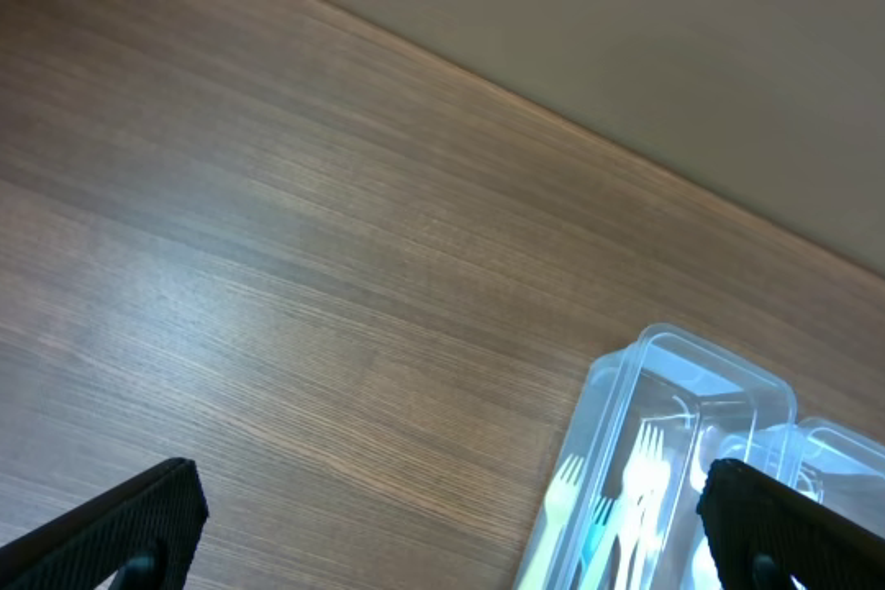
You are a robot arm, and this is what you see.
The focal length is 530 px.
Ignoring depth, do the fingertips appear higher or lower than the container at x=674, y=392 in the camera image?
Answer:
lower
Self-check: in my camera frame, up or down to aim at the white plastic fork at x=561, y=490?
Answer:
down
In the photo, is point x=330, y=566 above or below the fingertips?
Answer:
below
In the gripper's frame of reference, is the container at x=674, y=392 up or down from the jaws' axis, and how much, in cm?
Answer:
down 21.3 cm
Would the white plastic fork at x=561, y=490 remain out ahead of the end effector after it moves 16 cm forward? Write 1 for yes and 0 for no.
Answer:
1
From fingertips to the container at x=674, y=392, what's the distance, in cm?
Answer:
42.7 cm
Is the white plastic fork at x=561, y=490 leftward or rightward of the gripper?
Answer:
right
